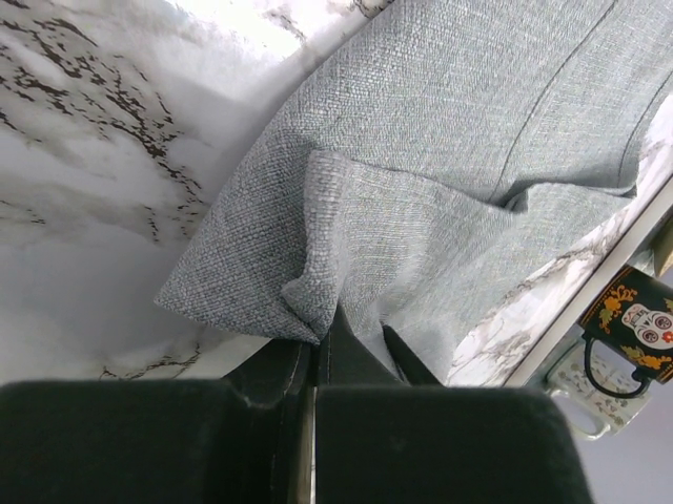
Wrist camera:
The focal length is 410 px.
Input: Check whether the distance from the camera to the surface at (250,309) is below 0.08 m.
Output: no
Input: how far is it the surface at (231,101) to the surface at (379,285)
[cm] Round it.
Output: roughly 11 cm
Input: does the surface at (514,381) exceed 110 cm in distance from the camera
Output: no
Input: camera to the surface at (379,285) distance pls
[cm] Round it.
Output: roughly 18 cm
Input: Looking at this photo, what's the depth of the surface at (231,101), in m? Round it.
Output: roughly 0.10 m
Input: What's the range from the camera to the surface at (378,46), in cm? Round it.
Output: roughly 11 cm
